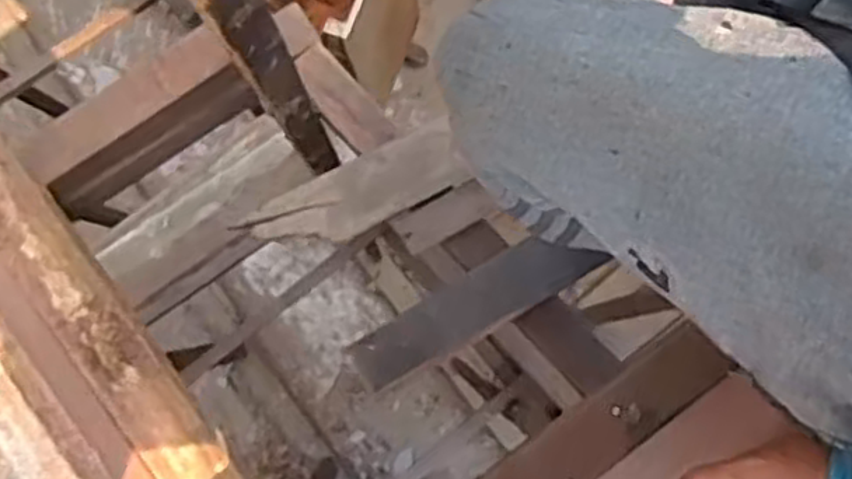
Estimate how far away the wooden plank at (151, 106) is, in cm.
93.9
